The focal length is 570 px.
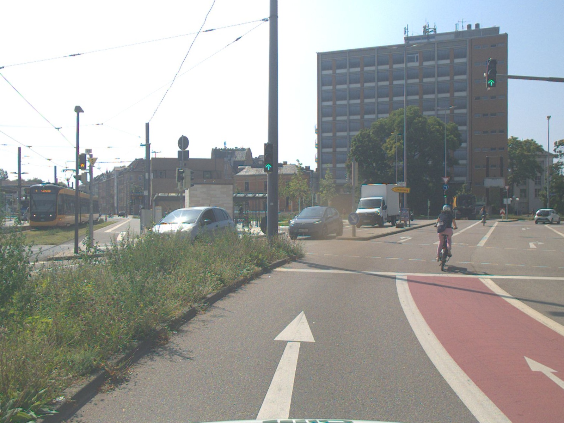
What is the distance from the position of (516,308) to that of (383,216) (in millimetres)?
34930

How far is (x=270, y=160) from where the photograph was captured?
16.7 meters

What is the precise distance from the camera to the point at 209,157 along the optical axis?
7311 cm

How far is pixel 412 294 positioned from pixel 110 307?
5.92m

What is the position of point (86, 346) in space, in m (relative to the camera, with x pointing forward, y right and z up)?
(5.40, -1.86, -1.22)

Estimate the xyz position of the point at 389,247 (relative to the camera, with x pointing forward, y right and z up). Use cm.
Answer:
(2176, 411, -130)

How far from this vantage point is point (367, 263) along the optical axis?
15616mm

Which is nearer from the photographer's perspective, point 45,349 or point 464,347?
point 45,349

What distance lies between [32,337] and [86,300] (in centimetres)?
221

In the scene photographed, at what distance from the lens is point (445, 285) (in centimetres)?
1131

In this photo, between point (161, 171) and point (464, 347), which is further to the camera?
point (161, 171)

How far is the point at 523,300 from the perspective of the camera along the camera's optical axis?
9930 millimetres

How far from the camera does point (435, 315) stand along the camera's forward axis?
8.27 m

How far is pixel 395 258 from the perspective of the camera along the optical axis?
1739 centimetres

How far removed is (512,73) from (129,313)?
50.8 feet

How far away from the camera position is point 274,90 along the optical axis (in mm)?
16988

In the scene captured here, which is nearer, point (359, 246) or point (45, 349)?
point (45, 349)

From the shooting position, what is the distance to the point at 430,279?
12656 mm

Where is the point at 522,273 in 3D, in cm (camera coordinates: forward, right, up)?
(1393, 585, -144)

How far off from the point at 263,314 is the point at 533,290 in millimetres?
6024

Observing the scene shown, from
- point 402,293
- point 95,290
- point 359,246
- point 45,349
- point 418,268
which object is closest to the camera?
point 45,349

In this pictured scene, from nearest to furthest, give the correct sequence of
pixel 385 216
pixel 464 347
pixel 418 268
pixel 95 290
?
pixel 464 347, pixel 95 290, pixel 418 268, pixel 385 216

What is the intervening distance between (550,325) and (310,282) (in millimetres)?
4924
